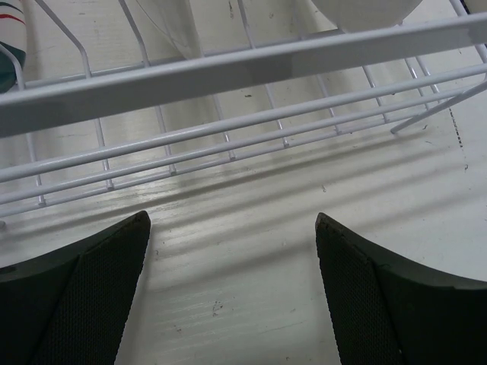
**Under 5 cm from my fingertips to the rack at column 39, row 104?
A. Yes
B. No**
B

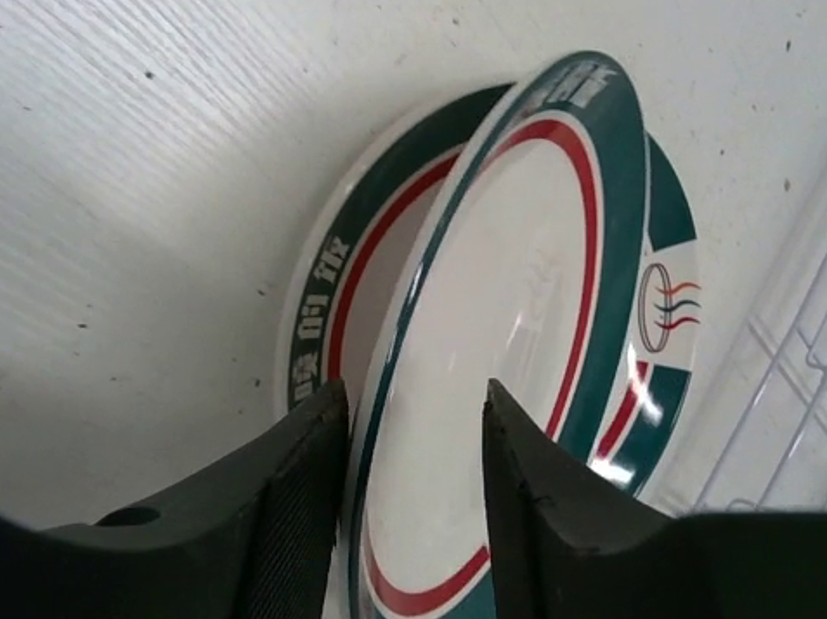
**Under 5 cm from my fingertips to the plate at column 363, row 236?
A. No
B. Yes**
A

